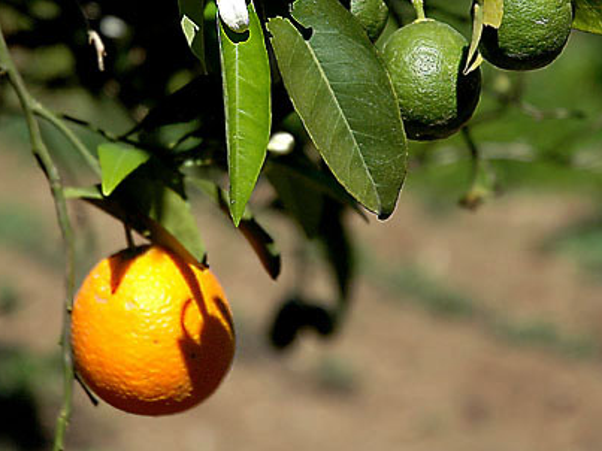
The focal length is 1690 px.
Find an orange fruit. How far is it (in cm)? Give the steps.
Position in the image: (151, 332)
Edges: (115, 254), (187, 408)
Size in pixels = sqrt((187 - 115)^2 + (408 - 254)^2) = 170 px
True size: about 7.7 cm
Distance from the camera = focal length * true size / size in pixels = 1690 * 7.7 / 170 = 76.5 cm
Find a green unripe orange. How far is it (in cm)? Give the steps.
Position in the image: (430, 78)
Edges: (414, 21), (448, 135)
Size in pixels = sqrt((448 - 414)^2 + (135 - 21)^2) = 119 px
True size: about 4.7 cm
Distance from the camera = focal length * true size / size in pixels = 1690 * 4.7 / 119 = 66.7 cm
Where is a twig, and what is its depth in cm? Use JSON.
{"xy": [44, 163], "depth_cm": 75.8}
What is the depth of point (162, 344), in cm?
75.6
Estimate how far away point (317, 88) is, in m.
0.654
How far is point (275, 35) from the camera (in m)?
0.661
